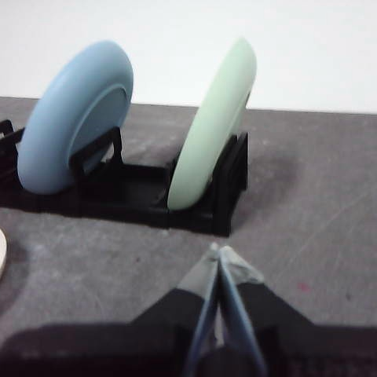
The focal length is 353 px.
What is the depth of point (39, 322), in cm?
28.9
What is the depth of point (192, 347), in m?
0.077
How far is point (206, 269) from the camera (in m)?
0.108
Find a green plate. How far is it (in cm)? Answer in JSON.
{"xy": [214, 118], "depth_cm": 29.7}
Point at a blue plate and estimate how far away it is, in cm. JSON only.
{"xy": [72, 118], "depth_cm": 34.8}
